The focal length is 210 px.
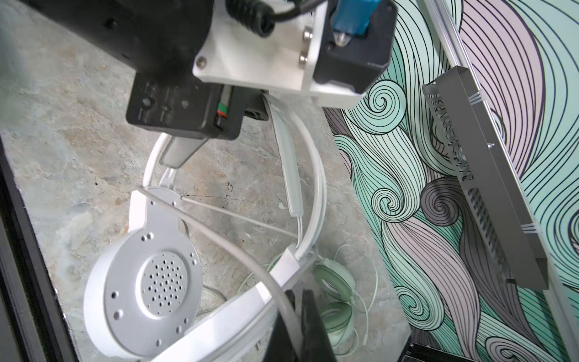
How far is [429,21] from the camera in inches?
19.56

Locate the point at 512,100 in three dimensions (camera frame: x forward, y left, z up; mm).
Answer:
(425, -468, 159)

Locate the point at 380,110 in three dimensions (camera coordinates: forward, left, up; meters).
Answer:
(0.637, -0.280, 0.202)

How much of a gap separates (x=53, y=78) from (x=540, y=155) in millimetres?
911

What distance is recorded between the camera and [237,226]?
474 mm

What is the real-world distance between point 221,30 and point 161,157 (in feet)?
0.472

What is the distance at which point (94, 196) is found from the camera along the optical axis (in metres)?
0.356

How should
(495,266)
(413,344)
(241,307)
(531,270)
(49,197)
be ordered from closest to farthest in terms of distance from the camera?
(241,307) < (49,197) < (531,270) < (495,266) < (413,344)

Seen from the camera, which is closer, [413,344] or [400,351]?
[400,351]

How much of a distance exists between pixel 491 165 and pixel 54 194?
2.320ft

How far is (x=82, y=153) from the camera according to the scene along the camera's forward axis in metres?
0.361

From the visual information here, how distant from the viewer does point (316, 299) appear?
1.764 ft

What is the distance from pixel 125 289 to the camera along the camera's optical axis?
171 mm

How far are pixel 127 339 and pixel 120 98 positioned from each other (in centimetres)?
40.6

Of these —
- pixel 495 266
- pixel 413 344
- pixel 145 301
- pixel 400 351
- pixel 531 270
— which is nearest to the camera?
pixel 145 301

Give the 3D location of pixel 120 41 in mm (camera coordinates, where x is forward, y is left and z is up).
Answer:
(93, 72, 56)

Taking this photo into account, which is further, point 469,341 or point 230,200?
point 469,341

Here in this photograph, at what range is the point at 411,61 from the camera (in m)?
0.546

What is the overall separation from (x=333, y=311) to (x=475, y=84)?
22.16 inches

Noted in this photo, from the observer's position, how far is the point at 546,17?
1.201ft

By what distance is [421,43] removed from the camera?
1.708 ft

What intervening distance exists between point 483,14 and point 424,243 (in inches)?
21.57

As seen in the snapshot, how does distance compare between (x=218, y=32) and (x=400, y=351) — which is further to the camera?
(x=400, y=351)
